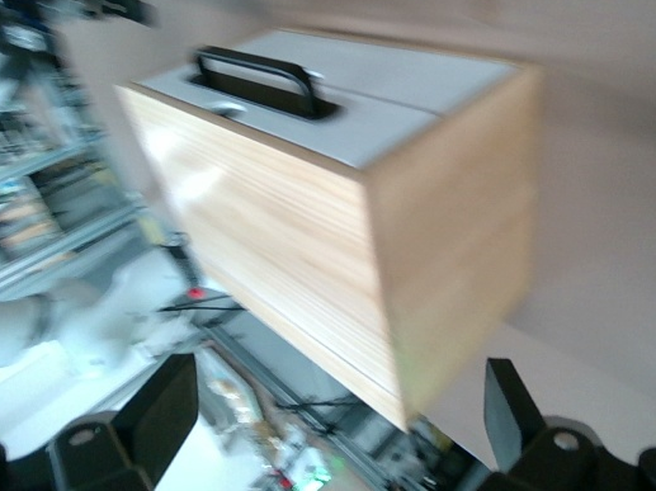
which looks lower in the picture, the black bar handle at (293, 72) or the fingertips The fingertips.
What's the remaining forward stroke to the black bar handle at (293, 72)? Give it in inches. 7.8 in.
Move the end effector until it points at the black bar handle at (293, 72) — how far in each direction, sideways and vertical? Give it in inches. Left: 1.8 in, then up: 4.7 in.
